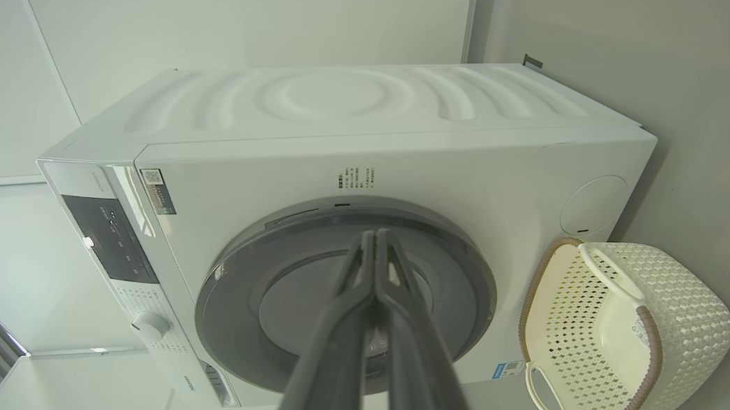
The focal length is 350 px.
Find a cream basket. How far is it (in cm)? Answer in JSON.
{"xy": [675, 324], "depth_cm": 37.4}
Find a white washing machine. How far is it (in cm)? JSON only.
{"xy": [457, 162], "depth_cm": 43.3}
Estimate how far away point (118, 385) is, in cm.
128.3
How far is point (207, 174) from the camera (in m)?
0.399
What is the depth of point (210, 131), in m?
0.428
